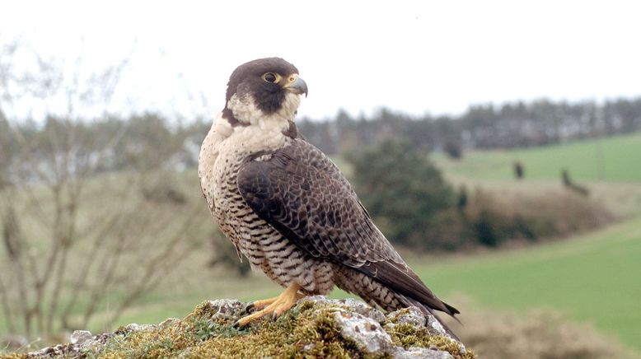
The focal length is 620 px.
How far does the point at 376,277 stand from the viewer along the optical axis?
3789mm

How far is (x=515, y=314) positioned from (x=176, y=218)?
27.1 ft

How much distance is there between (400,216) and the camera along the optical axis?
3170 cm

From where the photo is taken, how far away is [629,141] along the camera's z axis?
65.7m

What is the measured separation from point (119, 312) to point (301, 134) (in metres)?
10.9

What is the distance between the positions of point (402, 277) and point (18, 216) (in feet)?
43.6

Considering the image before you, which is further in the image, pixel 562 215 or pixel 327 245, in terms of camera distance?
pixel 562 215

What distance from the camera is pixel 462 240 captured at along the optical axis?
115 ft

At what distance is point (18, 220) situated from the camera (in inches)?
567

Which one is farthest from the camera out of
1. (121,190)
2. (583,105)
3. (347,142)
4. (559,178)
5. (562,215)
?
(583,105)

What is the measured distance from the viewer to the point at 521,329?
482 inches

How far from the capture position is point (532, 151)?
62188mm

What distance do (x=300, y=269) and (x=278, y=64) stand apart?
4.13 ft

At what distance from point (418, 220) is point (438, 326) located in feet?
96.1

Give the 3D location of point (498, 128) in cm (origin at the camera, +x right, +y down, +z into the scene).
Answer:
(1800, -511, 6231)

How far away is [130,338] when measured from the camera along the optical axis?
348 cm

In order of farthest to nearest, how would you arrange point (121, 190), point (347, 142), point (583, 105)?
point (583, 105)
point (347, 142)
point (121, 190)

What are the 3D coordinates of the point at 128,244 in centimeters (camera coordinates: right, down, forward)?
(-443, 149, 1427)

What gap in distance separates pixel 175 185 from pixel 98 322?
460 centimetres

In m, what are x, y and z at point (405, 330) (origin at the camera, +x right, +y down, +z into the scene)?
(0.43, 0.76, 3.11)

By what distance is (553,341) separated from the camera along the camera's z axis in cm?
1232

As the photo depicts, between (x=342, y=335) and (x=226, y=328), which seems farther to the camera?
(x=226, y=328)

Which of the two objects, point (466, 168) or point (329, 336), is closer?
point (329, 336)
